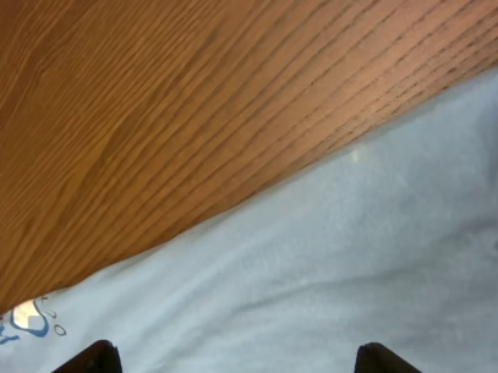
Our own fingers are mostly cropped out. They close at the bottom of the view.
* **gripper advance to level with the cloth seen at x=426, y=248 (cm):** 12.3
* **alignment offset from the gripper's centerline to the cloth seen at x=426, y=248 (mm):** right: 106, down: 37
